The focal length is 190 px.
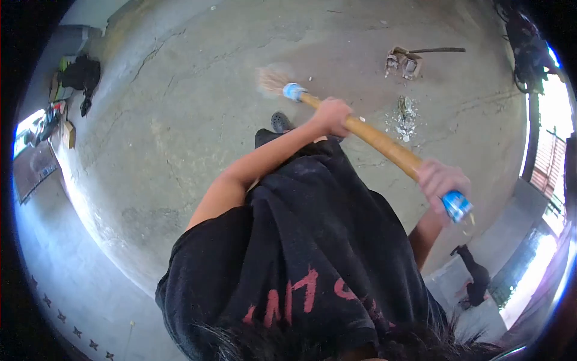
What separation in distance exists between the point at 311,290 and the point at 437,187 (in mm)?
193

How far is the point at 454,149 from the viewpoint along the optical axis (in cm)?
131.2

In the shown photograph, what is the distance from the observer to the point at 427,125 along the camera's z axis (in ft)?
3.990

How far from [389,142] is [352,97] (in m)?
1.009

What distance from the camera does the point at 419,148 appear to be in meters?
1.305

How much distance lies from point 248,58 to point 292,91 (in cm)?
64.9

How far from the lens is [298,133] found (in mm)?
351

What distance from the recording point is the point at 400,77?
41.41 inches

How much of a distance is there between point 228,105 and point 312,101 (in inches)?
31.17

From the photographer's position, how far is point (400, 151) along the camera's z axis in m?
0.254

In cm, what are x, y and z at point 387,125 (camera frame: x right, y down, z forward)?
(67.8, -39.8, 121.9)

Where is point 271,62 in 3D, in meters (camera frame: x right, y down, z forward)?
(-0.155, -0.722, 0.981)

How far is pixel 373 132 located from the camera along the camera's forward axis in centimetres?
30.7

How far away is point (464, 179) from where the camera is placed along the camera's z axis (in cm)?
16.4

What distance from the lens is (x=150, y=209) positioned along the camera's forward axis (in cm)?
124.2

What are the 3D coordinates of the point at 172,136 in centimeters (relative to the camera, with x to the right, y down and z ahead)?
(-90.2, -30.7, 110.2)
